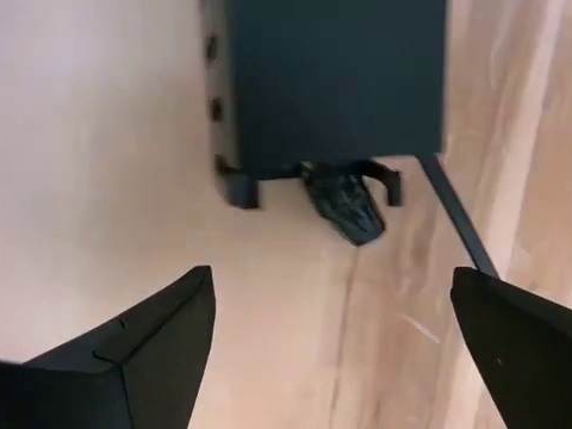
From the camera's point of view, is the surface at 474,216 or the surface at 140,97 farther away? The surface at 474,216
Tell me the distance from the viewpoint to the surface at 570,66. I need it in millimeters. 160 millimetres
What's the straight distance from the surface at 140,97 over to the surface at 186,232, in millimeters? 45 millimetres
How far is the surface at 439,383 from where the picture was taken, in millimeters? 177 millimetres
